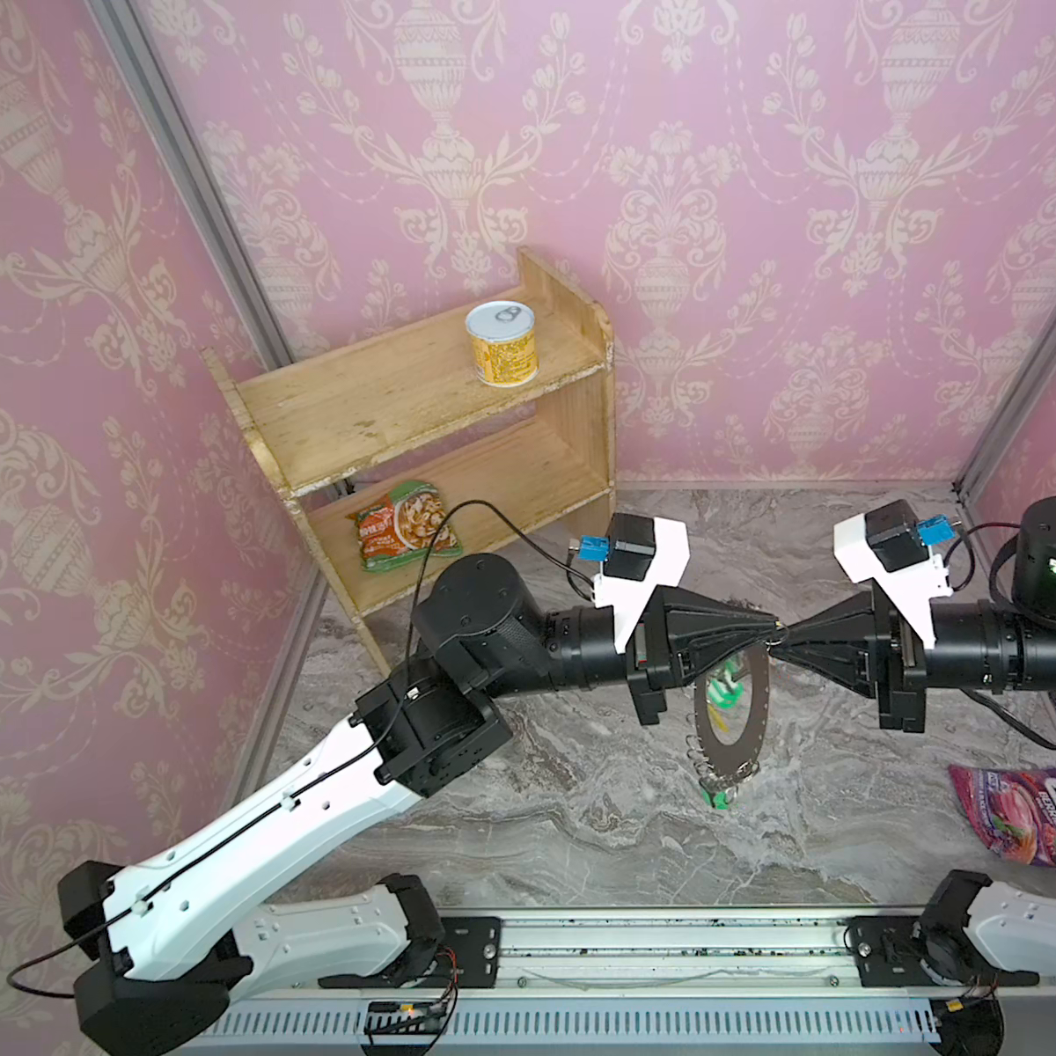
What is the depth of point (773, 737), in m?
0.915
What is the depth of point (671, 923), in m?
0.777
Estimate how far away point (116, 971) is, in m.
0.373
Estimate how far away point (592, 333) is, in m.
0.763
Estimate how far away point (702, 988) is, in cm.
72.8
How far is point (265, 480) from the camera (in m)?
0.617
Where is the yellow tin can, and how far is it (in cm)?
(503, 336), 70.1 cm
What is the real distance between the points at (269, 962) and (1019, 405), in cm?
123.1
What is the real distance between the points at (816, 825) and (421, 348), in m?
0.775
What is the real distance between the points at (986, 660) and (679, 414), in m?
0.811
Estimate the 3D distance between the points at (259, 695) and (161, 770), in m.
0.221
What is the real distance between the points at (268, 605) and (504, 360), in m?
0.611
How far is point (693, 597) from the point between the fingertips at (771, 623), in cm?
5.8
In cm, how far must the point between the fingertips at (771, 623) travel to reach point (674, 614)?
7.2
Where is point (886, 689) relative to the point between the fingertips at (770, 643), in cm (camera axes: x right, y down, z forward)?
7.0, 2.5, -3.7
